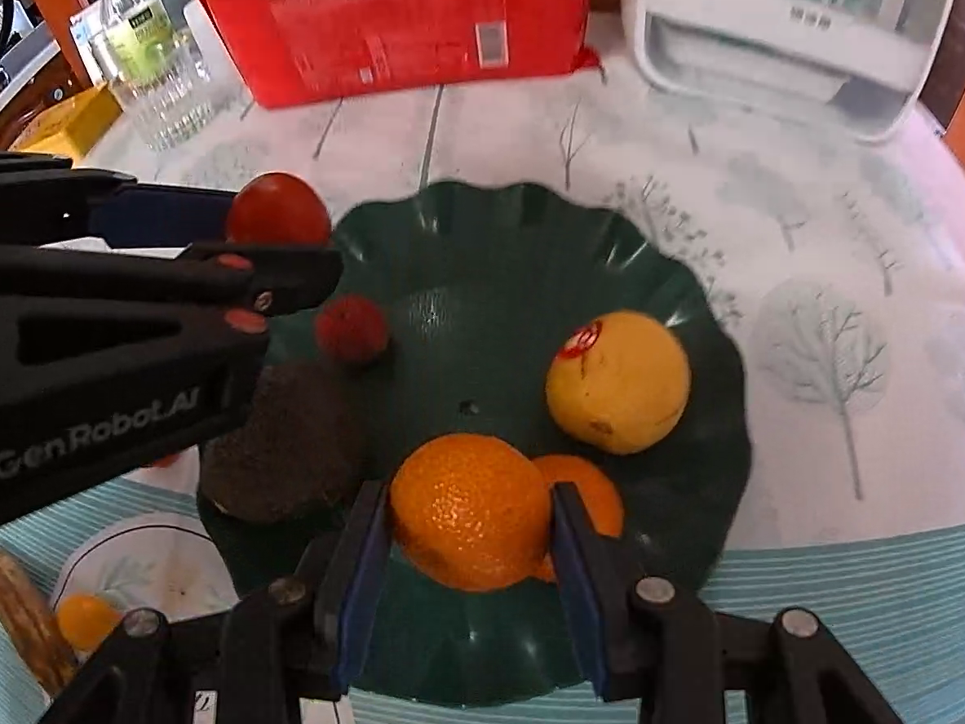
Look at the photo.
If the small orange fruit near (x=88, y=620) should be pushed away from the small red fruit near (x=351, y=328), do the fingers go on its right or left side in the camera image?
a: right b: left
a

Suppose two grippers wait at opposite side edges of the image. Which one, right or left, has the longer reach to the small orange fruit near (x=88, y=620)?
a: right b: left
a

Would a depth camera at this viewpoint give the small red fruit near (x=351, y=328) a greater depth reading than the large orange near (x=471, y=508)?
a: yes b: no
a

